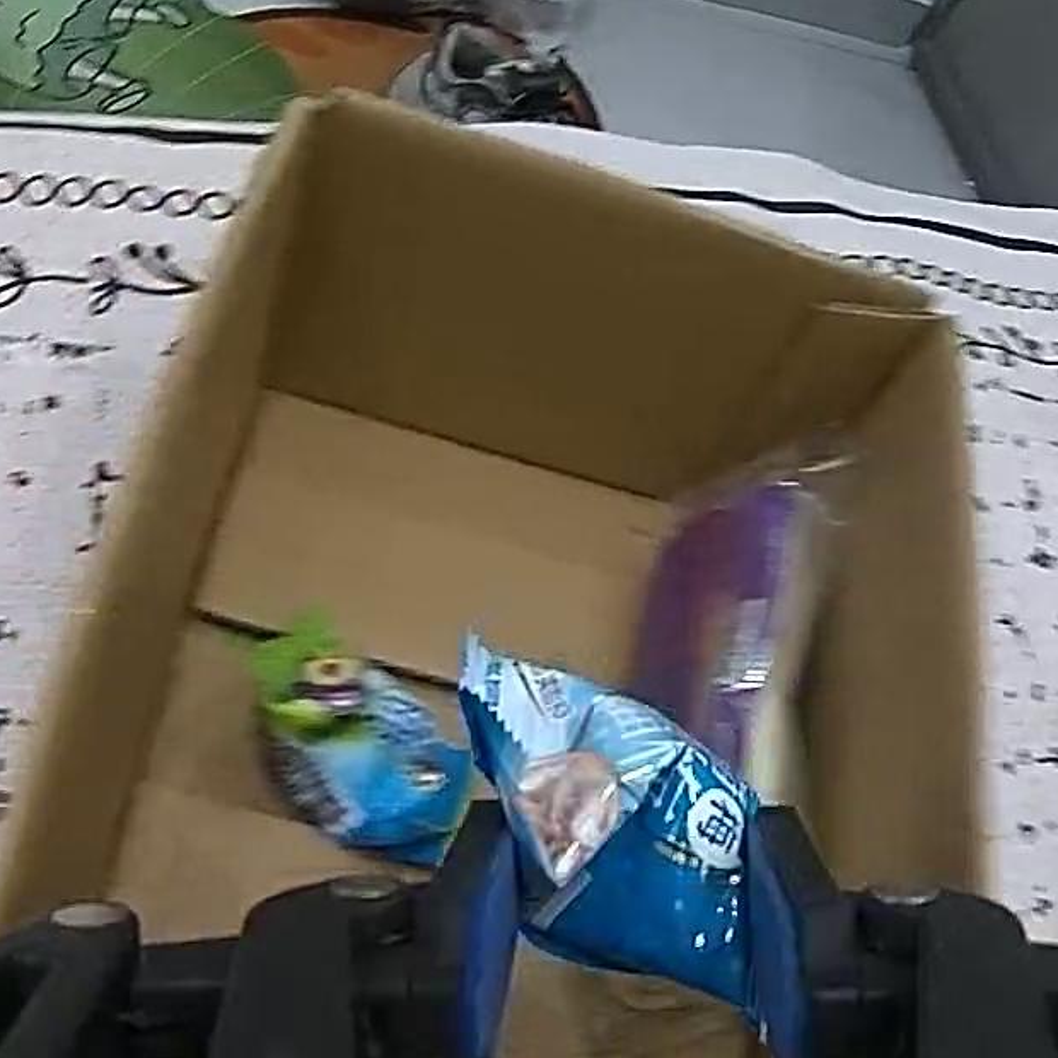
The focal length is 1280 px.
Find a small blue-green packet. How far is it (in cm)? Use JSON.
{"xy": [352, 734], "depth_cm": 24.8}
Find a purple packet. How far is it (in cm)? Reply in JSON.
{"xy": [734, 591], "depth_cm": 27.4}
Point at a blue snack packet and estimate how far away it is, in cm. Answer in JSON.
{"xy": [633, 819], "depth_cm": 14.3}
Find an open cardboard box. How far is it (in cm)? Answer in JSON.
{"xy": [930, 519], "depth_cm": 25.7}
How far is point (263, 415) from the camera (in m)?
0.310
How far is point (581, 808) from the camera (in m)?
0.142
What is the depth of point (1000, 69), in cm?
136.3
